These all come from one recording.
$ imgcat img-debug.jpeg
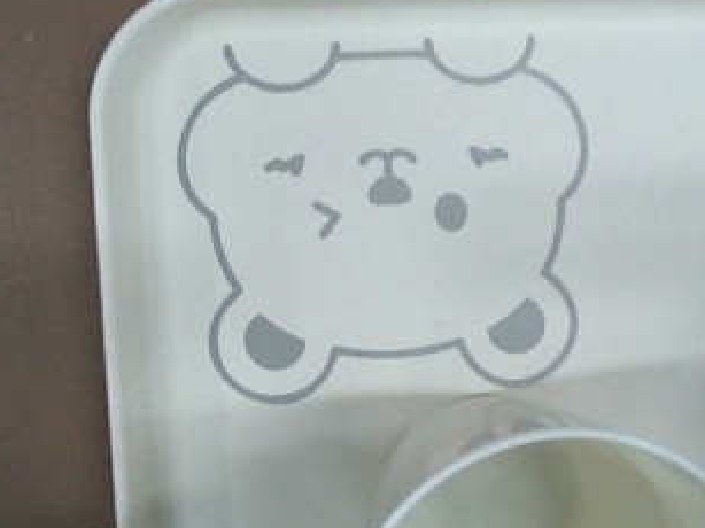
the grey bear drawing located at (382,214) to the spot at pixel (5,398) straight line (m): 0.10
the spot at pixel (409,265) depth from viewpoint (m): 0.23
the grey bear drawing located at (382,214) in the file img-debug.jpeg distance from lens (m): 0.23
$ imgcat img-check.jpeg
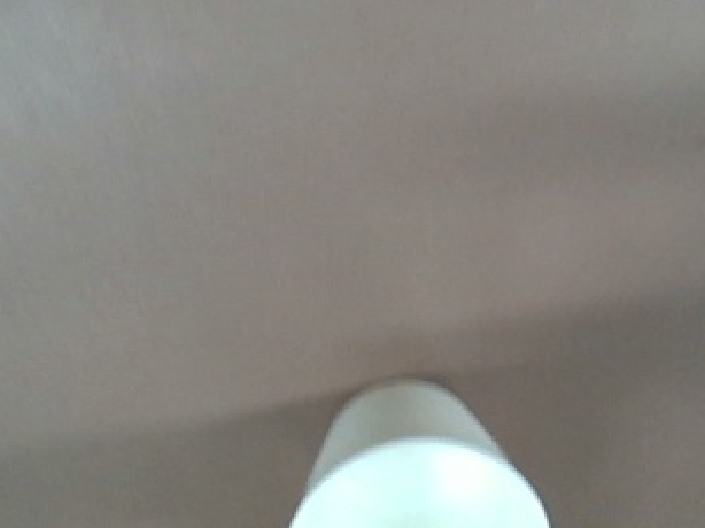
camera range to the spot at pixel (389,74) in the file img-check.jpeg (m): 0.31
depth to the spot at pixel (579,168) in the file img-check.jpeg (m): 0.31
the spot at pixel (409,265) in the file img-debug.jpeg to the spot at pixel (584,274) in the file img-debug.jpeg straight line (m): 0.05
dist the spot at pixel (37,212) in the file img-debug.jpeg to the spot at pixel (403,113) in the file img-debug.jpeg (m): 0.09
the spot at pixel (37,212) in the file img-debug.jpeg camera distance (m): 0.23
